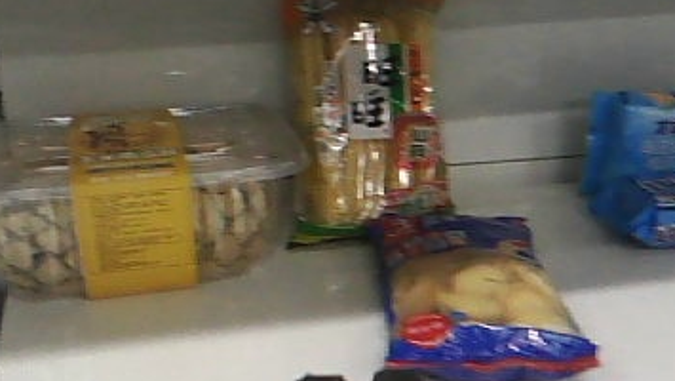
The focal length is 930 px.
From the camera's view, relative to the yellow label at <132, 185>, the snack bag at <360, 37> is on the right.
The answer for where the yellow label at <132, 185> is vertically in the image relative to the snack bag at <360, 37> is down.
